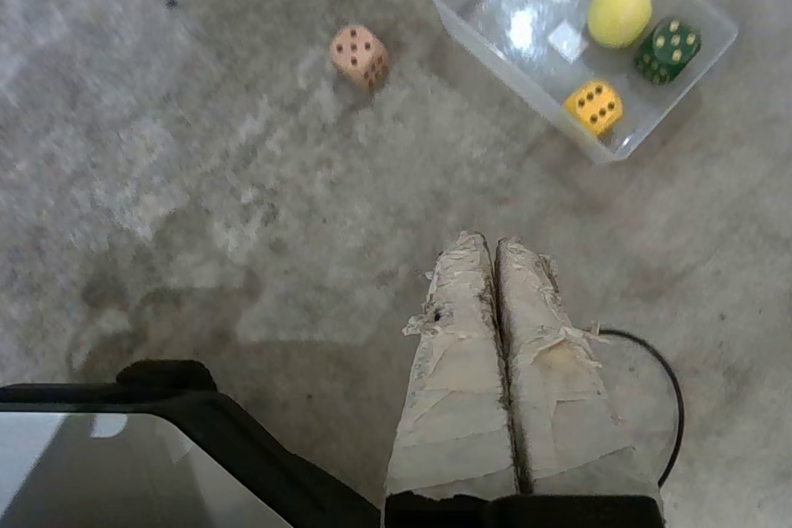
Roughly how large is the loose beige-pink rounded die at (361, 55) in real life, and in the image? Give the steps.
Actual size ≈ 6.7 cm
Endpoints: (335, 35), (385, 75)
Size in pixels = √((385 − 335)² + (75 − 35)²) = 64 px
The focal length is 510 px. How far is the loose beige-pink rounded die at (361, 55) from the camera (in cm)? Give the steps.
Distance from the camera = focal length × actual size / size in pixels = 510 × 6.7 / 64 = 53.4 cm
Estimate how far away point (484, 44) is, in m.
0.532
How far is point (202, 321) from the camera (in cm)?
60.2
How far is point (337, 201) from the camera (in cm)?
59.4
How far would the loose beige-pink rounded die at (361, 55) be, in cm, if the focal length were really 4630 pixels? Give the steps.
Distance from the camera = focal length × actual size / size in pixels = 4630 × 6.7 / 64 = 484.7 cm
